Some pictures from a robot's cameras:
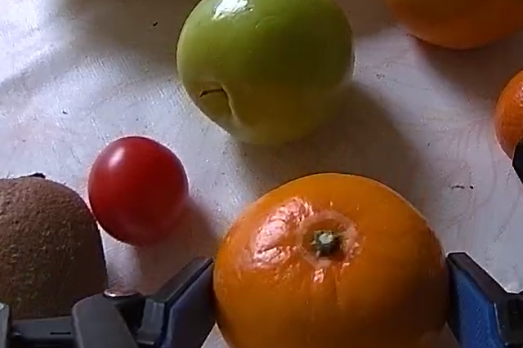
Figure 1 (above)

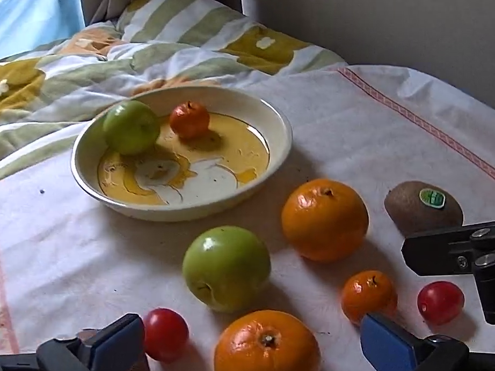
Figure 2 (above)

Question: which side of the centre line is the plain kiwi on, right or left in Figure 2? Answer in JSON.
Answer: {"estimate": "right"}

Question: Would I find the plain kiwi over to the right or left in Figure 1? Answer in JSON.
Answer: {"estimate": "left"}

